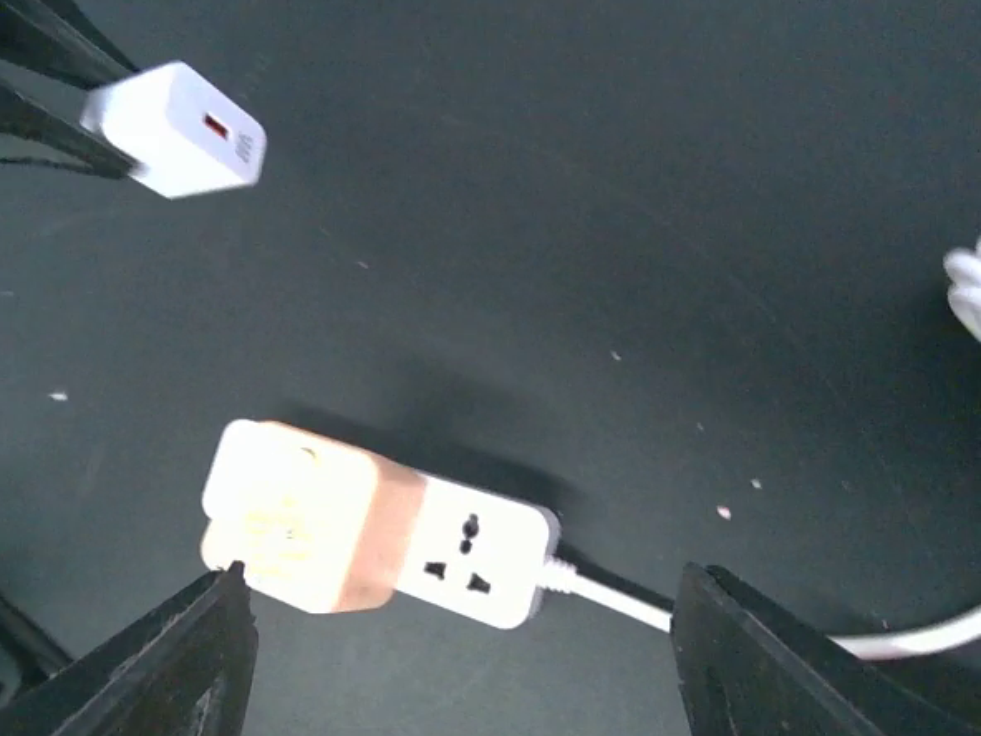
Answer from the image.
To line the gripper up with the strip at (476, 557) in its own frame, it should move 0.8 cm to the right and 10.6 cm down.
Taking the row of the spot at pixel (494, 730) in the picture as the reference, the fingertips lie above it.
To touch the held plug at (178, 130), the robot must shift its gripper 10.4 cm to the left, 5.0 cm up and 17.9 cm forward.
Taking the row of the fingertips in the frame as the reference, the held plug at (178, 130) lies above it.
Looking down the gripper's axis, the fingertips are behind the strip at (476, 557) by 13.0 cm.
